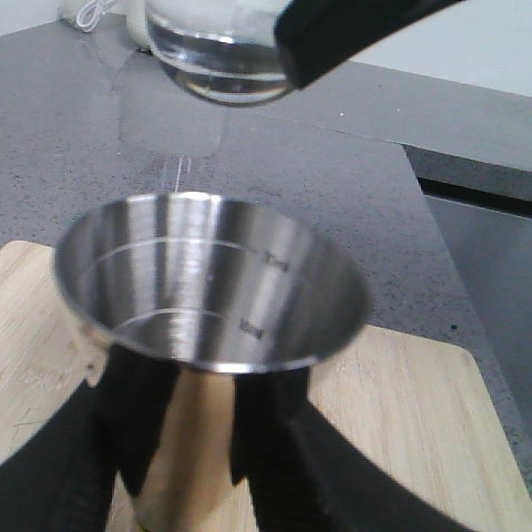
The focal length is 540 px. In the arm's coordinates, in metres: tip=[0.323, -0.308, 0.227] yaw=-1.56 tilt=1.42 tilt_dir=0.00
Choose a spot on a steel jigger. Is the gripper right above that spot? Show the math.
Steel jigger: pixel (210, 284)
Spot straight below the gripper: (185, 399)
Offset right in the picture ≈ 0.002 m
Offset up in the picture ≈ 0.007 m
Picture right, in the arm's axes = (cos(yaw), sin(yaw)) = (cos(-1.56), sin(-1.56)) = (0.011, -1.000)
Picture up, in the arm's axes = (-sin(yaw), cos(yaw)) = (1.000, 0.011)
Move = offset right × picture right + offset up × picture up = 0.002 × (0.011, -1.000) + 0.007 × (1.000, 0.011) = (0.007, -0.002) m
New position = tip + move = (0.323, -0.308) + (0.007, -0.002) = (0.330, -0.310) m
Length of the move = √(0.007² + (-0.002)²) = 0.007 m
Lined up (within 0.02 m)? 0.007 < 0.02, so yes
